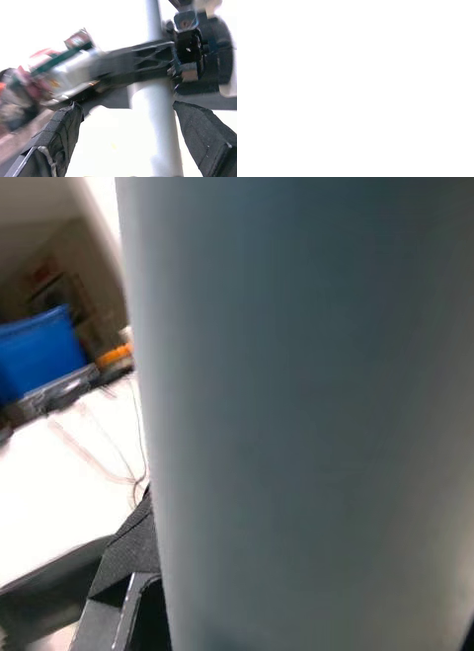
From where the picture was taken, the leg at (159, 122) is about ten centimetres away.
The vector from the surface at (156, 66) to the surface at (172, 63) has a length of one centimetre.
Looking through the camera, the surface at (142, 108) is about ten centimetres away.
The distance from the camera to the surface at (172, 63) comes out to nine centimetres.
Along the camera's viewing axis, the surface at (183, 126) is nine centimetres out.
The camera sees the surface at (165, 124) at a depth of ten centimetres.
